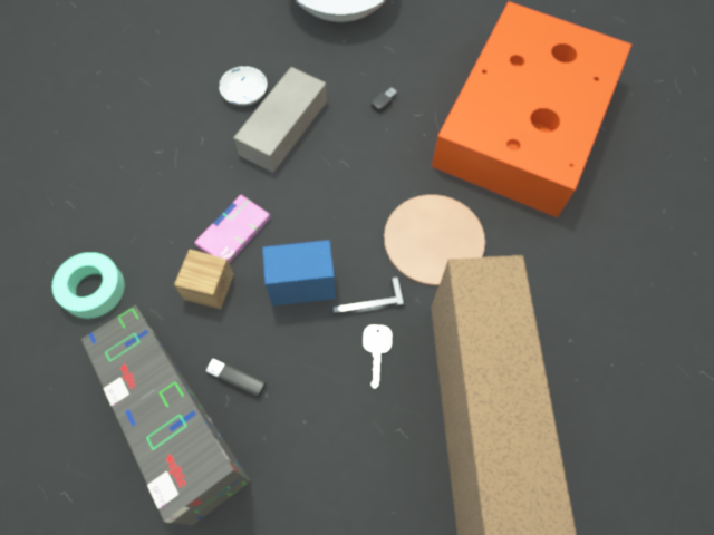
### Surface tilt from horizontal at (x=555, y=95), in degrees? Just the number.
0

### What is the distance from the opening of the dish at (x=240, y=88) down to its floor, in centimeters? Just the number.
0.9

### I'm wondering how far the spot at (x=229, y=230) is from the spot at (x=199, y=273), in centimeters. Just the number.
6.6

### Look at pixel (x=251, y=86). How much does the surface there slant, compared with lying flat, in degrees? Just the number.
0

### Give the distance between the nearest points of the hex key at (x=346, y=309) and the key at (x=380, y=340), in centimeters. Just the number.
1.5

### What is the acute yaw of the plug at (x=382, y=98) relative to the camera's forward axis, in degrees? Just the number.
40

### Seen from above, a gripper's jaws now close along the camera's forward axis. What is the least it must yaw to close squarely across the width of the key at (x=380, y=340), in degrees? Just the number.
86

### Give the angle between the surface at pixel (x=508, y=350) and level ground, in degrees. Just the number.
0

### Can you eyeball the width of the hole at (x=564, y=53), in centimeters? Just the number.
2.7

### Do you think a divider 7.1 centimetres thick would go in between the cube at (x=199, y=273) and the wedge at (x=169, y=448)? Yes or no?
no

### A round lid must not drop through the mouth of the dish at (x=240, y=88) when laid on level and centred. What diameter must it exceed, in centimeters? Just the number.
4.8

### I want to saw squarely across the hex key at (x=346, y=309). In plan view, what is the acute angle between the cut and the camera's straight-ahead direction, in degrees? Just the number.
10

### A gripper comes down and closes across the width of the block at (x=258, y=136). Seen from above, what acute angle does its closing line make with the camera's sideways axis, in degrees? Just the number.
28

